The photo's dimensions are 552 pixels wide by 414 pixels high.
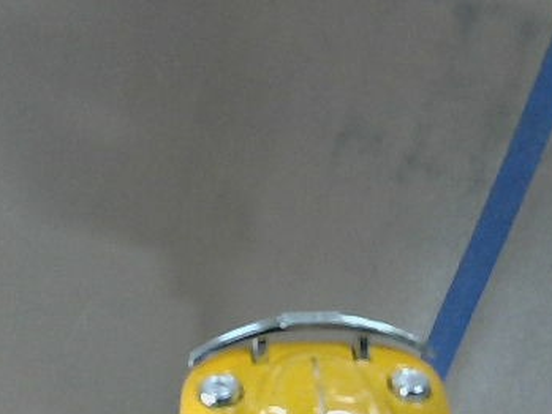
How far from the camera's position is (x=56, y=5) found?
196mm

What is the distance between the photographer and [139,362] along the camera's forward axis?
0.728ft

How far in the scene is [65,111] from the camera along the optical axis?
0.203m

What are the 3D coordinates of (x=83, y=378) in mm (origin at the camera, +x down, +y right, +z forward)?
(53, -60, 222)

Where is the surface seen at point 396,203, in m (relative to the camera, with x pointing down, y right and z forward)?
(-0.001, 0.035, 0.215)

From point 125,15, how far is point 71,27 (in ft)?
0.049

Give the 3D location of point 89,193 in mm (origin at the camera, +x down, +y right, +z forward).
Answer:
(-4, -53, 209)

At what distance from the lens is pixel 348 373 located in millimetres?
131

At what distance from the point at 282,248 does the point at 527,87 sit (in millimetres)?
82

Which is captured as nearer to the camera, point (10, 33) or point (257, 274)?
point (10, 33)

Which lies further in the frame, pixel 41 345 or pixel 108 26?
pixel 41 345

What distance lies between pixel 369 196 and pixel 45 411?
12.1 cm

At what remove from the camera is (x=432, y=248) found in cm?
21.8

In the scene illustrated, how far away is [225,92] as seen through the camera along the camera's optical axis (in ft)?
0.670

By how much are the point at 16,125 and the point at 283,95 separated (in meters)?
0.075

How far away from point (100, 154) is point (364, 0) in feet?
0.274

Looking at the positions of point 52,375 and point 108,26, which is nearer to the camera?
point 108,26

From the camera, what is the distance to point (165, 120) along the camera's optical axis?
20.5cm

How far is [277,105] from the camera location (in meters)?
0.206

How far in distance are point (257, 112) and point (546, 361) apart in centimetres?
11.9

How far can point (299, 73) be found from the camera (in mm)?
204
